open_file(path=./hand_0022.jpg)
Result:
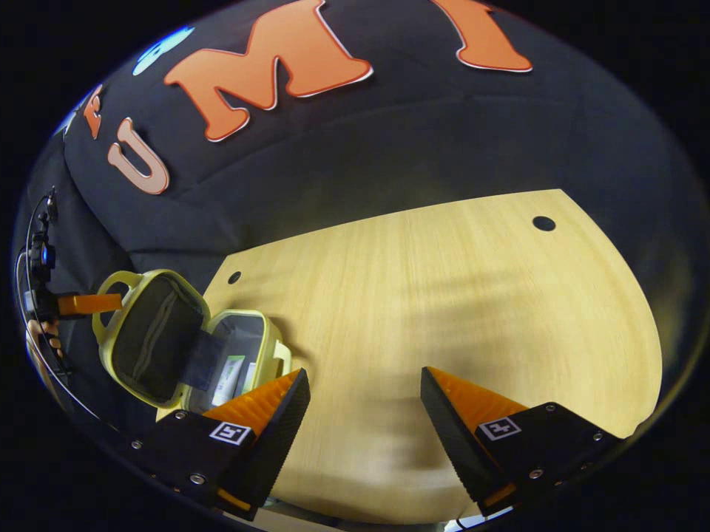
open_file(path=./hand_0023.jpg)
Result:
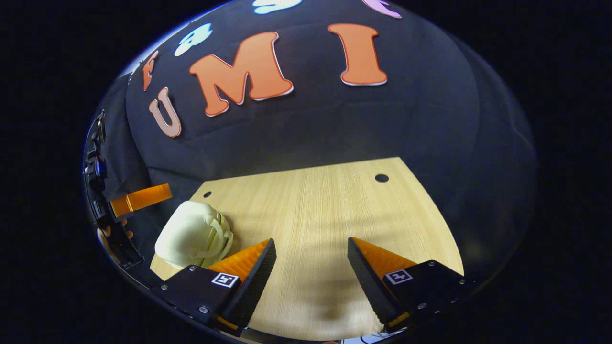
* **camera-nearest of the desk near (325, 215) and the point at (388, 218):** the point at (388, 218)
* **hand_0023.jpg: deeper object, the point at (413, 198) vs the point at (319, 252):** the point at (413, 198)
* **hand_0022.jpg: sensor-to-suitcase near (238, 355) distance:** 43.6 centimetres
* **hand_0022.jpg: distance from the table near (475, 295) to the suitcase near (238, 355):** 48.7 centimetres
